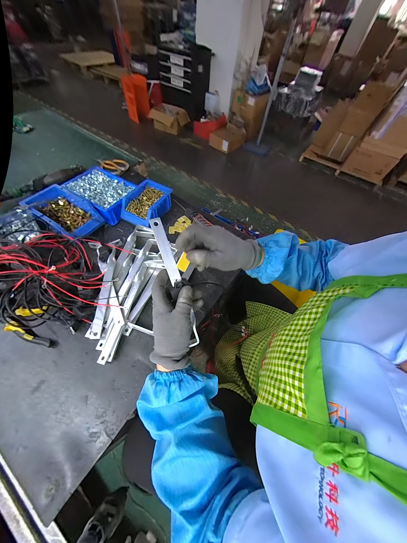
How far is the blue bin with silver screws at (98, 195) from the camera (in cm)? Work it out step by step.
Endpoints: (63, 184), (121, 212)
Physical size ≈ 21.5 cm
Size in pixels = √((121 - 63)² + (212 - 184)²) = 64 px
Focal length ≈ 170 px
Distance from the camera = focal length · physical size / size in pixels = 170 · 21.5 / 64 = 57.1 cm
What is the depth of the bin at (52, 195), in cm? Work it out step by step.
Endpoints: (19, 202), (103, 223)
Physical size ≈ 25.8 cm
Size in pixels = √((103 - 19)² + (223 - 202)²) = 87 px
Distance from the camera = focal length · physical size / size in pixels = 170 · 25.8 / 87 = 50.4 cm
